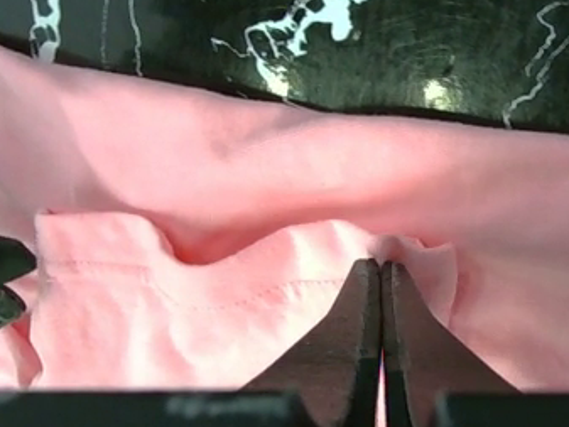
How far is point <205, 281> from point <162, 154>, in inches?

1.5in

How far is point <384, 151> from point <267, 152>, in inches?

1.3in

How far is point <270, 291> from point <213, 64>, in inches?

2.6in

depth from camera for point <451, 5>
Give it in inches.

5.6in

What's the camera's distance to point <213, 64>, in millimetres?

194mm

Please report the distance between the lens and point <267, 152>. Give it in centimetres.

17.3cm

